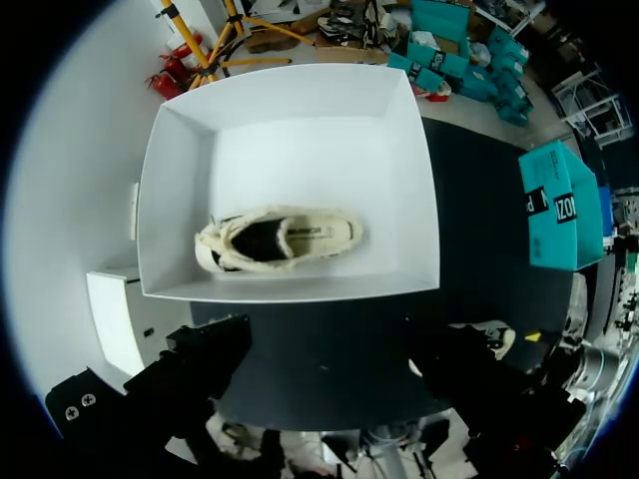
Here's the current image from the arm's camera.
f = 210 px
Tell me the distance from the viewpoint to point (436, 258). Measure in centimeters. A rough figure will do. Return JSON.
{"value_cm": 20}

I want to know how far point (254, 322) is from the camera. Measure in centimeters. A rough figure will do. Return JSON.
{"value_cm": 34}

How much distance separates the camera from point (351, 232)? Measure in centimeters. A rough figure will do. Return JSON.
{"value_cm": 31}

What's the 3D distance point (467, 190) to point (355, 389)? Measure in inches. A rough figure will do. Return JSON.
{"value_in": 18}

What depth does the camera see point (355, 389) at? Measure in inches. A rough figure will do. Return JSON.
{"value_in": 14}

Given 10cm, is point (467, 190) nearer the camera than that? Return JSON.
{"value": false}

